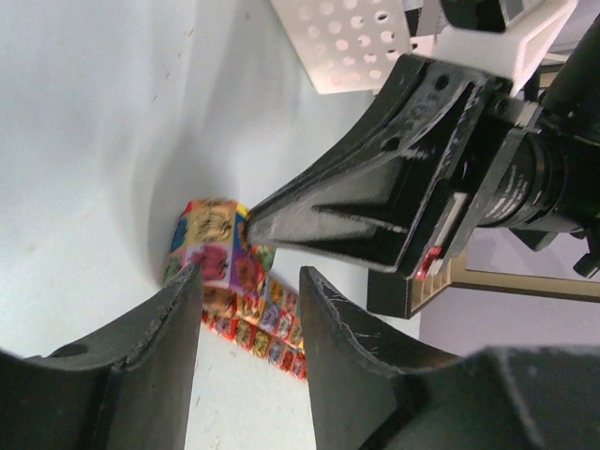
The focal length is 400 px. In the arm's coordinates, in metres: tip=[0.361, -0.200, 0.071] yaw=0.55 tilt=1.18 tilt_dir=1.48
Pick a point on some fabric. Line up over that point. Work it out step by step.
Fabric: at (202, 236)
Spot straight below the gripper: (129, 260)
Offset right in the image ≈ 0.020 m
Offset up in the image ≈ 0.011 m
Image right, in the arm's axes = (cos(yaw), sin(yaw)) = (cos(0.55), sin(0.55)) = (0.853, 0.523)
Image up, in the arm's axes = (-sin(yaw), cos(yaw)) = (-0.523, 0.853)
Move = offset right · image right + offset up · image up = 0.020 · (0.853, 0.523) + 0.011 · (-0.523, 0.853) = (0.011, 0.020) m
Target = tip + move = (0.361, -0.200) + (0.011, 0.020) = (0.372, -0.180) m
Distance to move = √(0.011² + 0.020²) = 0.023 m
Already lined up (within 0.02 m)? 0.023 ≥ 0.02, so no
